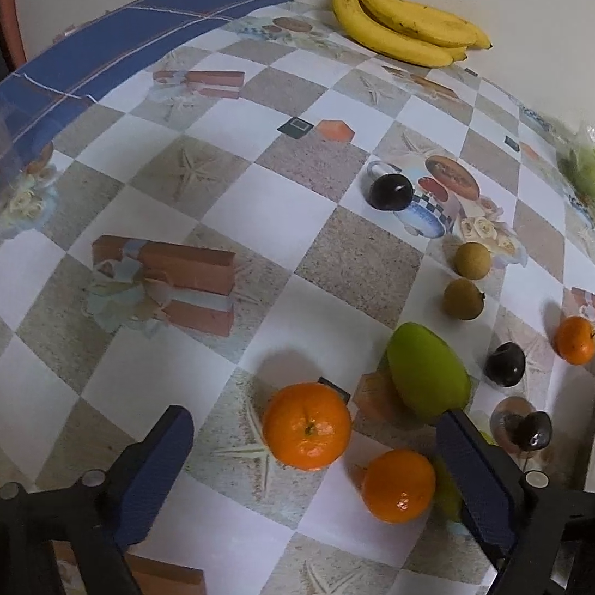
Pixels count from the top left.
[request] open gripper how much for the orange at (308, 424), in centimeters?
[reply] Maybe 3.8 centimeters.
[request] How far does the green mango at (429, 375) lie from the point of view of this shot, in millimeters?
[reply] 152 millimeters, roughly.
